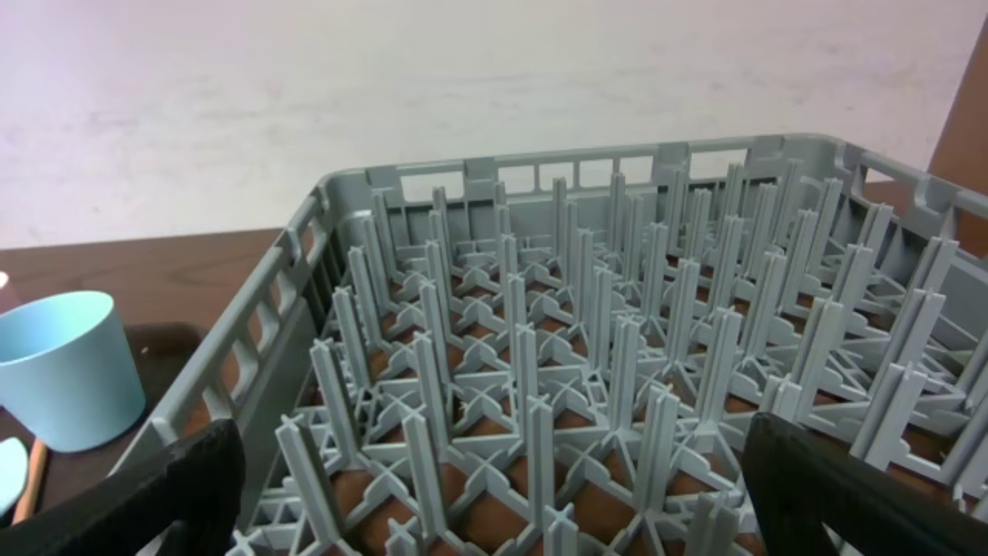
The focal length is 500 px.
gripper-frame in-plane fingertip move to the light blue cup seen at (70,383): left by 0.251 m, down by 0.110 m
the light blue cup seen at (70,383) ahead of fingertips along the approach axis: 0.168 m
